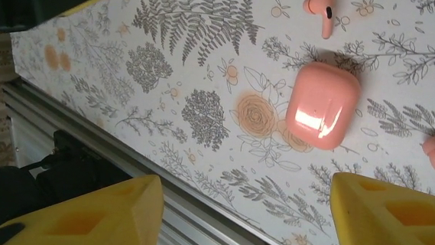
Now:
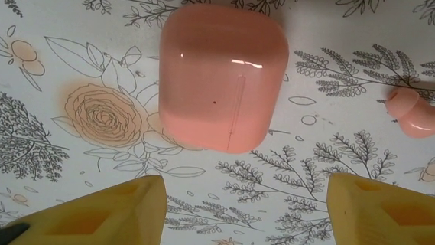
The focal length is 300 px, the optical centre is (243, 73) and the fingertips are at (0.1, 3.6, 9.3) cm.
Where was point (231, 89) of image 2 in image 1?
[325, 106]
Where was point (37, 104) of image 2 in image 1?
[226, 100]
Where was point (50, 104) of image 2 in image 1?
[232, 102]
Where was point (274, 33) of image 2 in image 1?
[353, 82]
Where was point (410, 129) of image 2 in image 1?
out of view
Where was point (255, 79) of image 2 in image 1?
[339, 104]
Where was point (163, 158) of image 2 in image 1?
[278, 151]
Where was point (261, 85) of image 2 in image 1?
[341, 108]
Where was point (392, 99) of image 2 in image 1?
[426, 142]
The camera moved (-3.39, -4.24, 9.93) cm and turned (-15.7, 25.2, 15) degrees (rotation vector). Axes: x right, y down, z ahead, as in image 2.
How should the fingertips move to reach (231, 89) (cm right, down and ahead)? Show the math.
In image 1: (325, 106)
Lens distortion: small
Without the rotation = (325, 106) rotated by (15.7, -25.2, -15) degrees = (186, 18)
Disparity in y = 18 - 89 = -71 px
Pixels from centre = 18 - 73 = -55 px
Depth = (focal length * move down - pixels from centre * move ahead) / disparity = (300 * (-4.24) - (-55) * 9.93) / (-71) = (-1272 - (-546.15)) / (-71) = -725.85 / (-71) = 10.2 cm
Right of the camera = (x - centre x) * depth / focal length = (231 - 243) * 10.2 / 300 = -0.4 cm
Down from the camera = (y - centre y) * depth / focal length = (89 - 73) * 10.2 / 300 = 0.5 cm
From the fingertips = (right, down, depth) - fingertips = (-0.4, 0.5, 10.2) - (0.1, 3.6, 9.3) = (-0.5, -3.1, 0.9) cm
Between the fingers? no
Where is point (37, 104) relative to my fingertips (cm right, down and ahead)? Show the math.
In image 1: (226, 100)
Lens distortion: small
Without the rotation = (226, 100) rotated by (15.7, -25.2, -15) degrees = (78, 38)
Disparity in y = 38 - 104 = -66 px
Pixels from centre = 38 - 73 = -35 px
Depth = (focal length * move down - pixels from centre * move ahead) / disparity = (300 * (-4.24) - (-35) * 9.93) / (-66) = (-1272 - (-347.55)) / (-66) = -924.45 / (-66) = 14.0 cm
Right of the camera = (x - centre x) * depth / focal length = (37 - 243) * 14.0 / 300 = -9.6 cm
Down from the camera = (y - centre y) * depth / focal length = (104 - 73) * 14.0 / 300 = 1.4 cm
From the fingertips = (right, down, depth) - fingertips = (-9.6, 1.4, 14.0) - (0.1, 3.6, 9.3) = (-9.7, -2.2, 4.7) cm
Between the fingers? no
